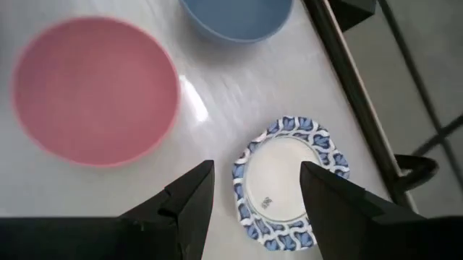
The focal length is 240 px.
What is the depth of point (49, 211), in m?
0.277
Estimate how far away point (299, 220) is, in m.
0.371
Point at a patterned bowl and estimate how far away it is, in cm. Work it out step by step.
Location: (294, 141)
Edges: (257, 240), (314, 121)
Span in the image = sqrt((314 - 257)**2 + (240 - 121)**2) = 132 px
Physical span ~ 19.3 cm
Distance = focal length * physical span / span in the image = 240 * 19.3 / 132 = 35.1 cm
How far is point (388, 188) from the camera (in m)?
0.428
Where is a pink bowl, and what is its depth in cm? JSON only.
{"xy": [97, 89], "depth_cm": 28.5}
